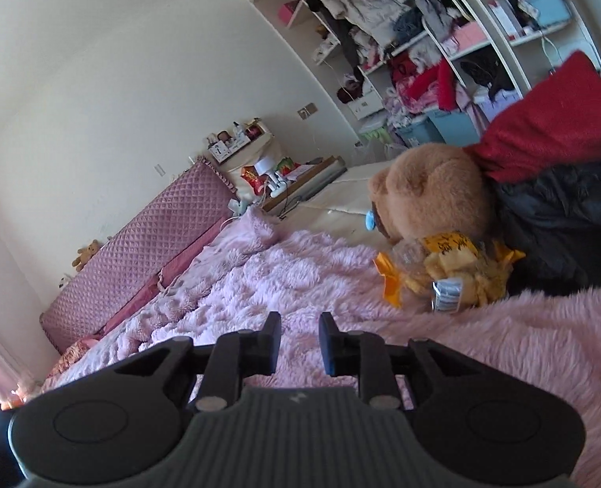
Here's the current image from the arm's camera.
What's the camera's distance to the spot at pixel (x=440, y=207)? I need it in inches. 10.5 inches
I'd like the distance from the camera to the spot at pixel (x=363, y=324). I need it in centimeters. 23.8 centimeters
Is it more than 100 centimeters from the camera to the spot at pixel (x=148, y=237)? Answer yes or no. Yes
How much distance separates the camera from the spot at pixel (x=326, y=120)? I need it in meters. 2.349 meters
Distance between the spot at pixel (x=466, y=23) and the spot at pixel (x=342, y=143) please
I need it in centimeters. 151.5 centimeters
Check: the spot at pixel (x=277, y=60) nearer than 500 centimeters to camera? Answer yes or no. Yes
